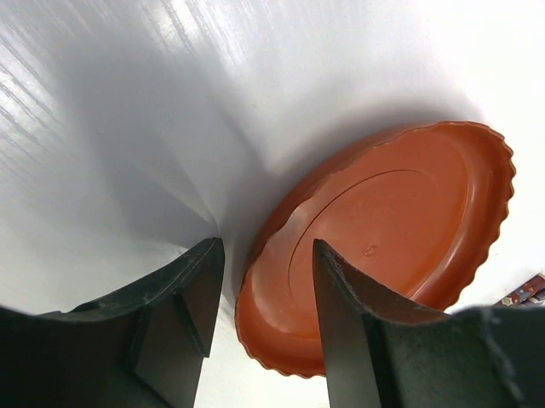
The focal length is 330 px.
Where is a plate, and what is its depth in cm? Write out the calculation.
Pixel: (383, 221)
Opposite edges: (235, 316), (512, 165)
Size in the image = √((512 − 235)² + (316 − 165)²) = 315 px
Actual size ≈ 16.9 cm
Depth = focal length × actual size ÷ size in the image = 330 × 16.9 ÷ 315 = 17.7 cm
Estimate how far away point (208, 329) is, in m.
0.122
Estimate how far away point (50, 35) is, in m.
0.092
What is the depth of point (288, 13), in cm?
11.3
